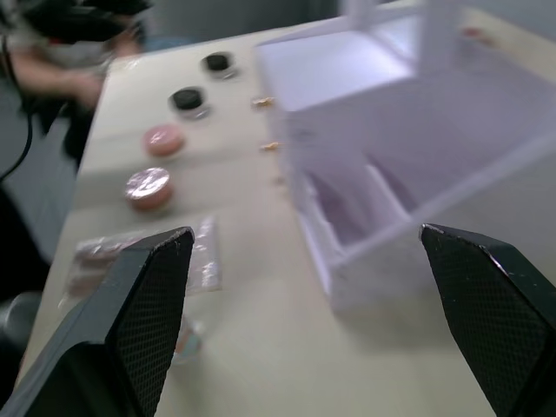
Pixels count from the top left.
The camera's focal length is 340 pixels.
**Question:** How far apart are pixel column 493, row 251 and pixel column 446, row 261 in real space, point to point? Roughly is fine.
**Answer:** 18 millimeters.

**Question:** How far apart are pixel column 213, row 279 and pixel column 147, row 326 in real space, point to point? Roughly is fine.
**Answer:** 257 millimeters.

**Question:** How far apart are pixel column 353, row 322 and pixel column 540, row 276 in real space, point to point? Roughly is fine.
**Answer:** 223 millimeters.

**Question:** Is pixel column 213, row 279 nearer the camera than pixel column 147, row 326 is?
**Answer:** No.

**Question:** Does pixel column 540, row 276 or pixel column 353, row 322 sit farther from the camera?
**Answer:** Pixel column 353, row 322.

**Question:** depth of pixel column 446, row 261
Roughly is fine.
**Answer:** 91 millimeters.

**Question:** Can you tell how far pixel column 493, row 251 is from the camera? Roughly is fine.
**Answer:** 73 millimeters.

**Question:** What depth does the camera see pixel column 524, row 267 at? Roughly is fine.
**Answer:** 69 millimeters.

